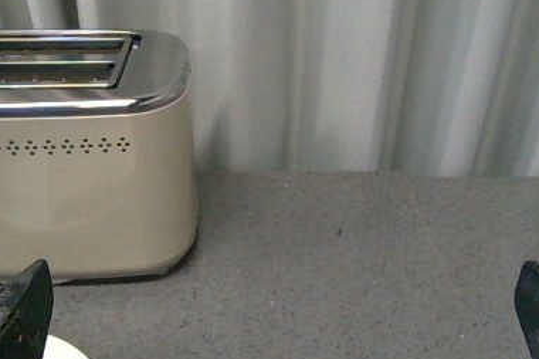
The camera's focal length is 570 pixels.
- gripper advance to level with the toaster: 27.9 cm
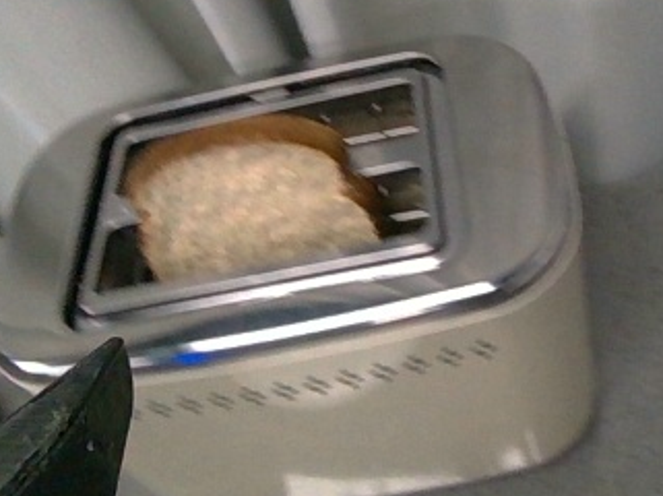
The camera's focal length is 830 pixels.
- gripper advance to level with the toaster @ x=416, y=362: 16.3 cm
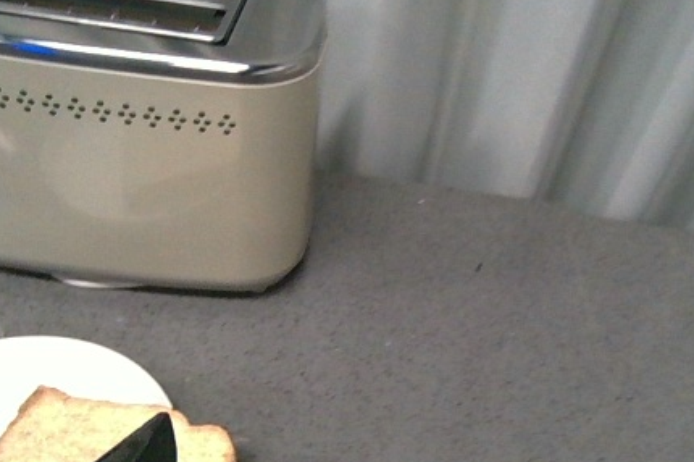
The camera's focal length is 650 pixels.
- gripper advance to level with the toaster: 26.9 cm
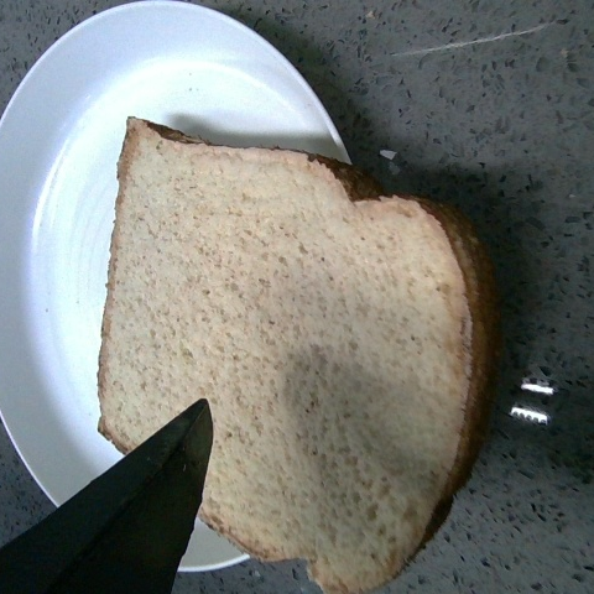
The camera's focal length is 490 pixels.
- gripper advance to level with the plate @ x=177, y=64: 10.4 cm
